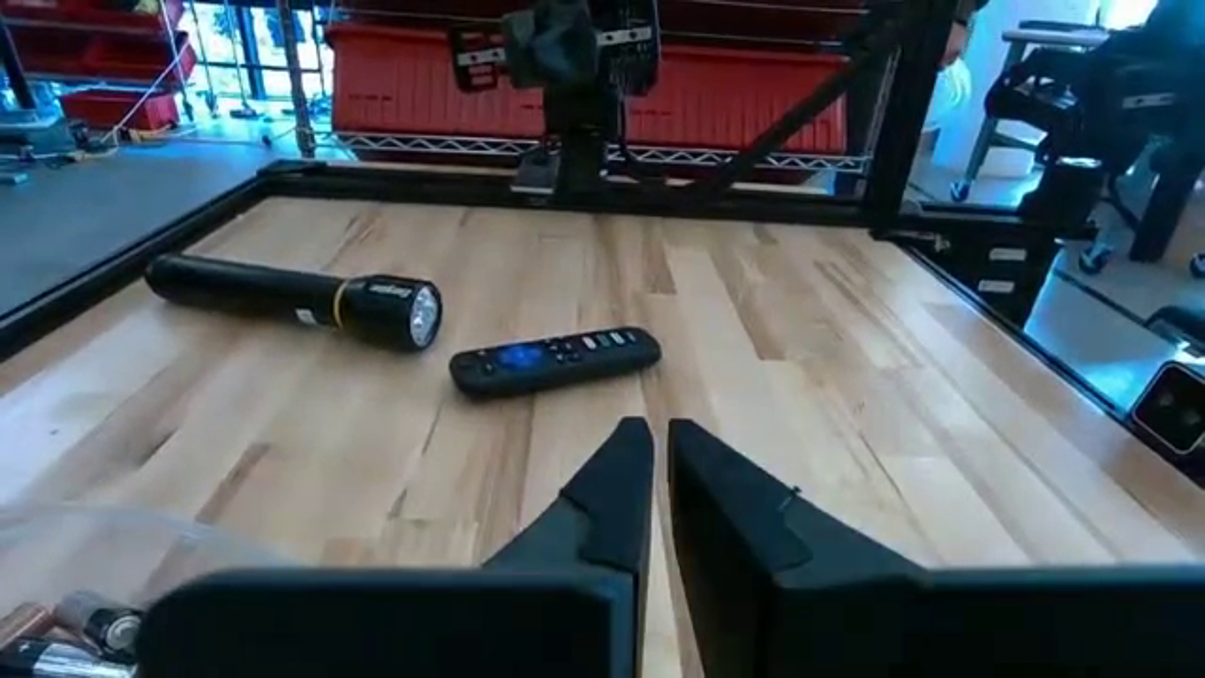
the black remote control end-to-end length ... 129 mm.
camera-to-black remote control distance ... 368 mm.
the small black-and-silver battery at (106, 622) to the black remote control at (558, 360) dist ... 232 mm.
